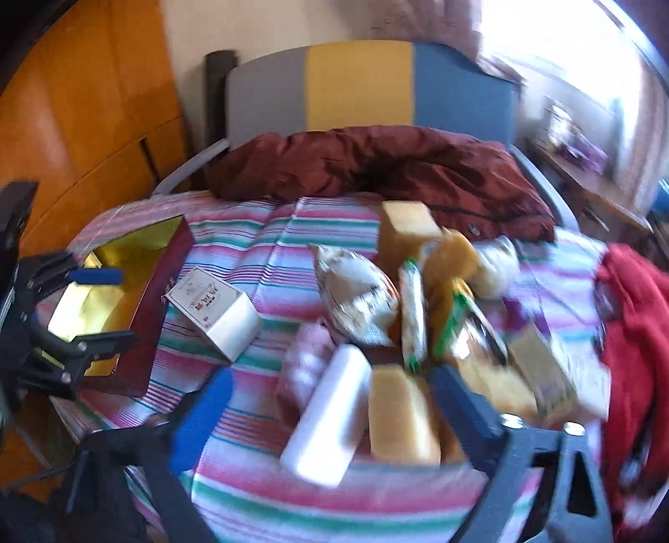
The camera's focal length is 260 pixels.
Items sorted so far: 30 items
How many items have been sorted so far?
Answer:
30 items
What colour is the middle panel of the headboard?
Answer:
Yellow
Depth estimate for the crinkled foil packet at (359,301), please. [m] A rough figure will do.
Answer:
0.19
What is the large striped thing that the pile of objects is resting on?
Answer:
It is a bed covered with a striped sheet.
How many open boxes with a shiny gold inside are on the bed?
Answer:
One
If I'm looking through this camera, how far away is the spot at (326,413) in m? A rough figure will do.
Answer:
0.15
